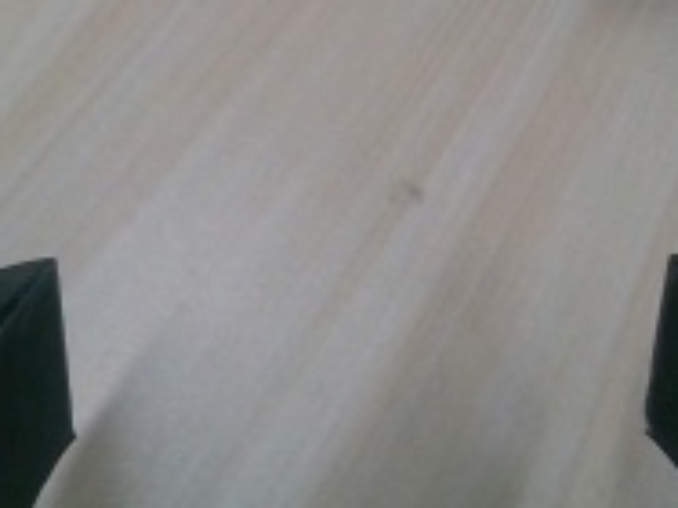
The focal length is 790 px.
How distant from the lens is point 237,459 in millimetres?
118

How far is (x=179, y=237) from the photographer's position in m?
0.14

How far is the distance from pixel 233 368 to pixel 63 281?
3.2 centimetres

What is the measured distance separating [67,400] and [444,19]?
11.1 centimetres

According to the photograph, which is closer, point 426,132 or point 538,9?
point 426,132

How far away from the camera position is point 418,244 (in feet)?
0.46

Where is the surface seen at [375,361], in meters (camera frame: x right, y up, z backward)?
(0.006, -0.017, -0.129)

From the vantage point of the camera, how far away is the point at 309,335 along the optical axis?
12.9cm

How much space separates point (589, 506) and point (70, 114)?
11.1 centimetres

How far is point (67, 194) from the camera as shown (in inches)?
5.32

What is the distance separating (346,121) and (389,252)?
0.03m

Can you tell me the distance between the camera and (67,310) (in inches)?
4.91

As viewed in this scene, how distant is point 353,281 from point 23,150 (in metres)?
0.06

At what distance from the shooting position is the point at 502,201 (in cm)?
14.8

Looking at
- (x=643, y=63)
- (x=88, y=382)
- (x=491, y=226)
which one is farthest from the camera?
(x=643, y=63)

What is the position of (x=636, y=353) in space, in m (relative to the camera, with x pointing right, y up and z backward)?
(0.050, -0.017, -0.137)

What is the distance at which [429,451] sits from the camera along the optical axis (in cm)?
12.3

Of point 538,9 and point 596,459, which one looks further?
point 538,9

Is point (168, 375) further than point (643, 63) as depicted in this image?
No

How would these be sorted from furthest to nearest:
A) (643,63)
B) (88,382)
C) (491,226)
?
(643,63)
(491,226)
(88,382)

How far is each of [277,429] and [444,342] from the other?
3.2 cm

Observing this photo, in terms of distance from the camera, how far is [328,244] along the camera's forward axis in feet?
0.45

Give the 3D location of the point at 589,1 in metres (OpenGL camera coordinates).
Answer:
(0.055, 0.056, -0.178)
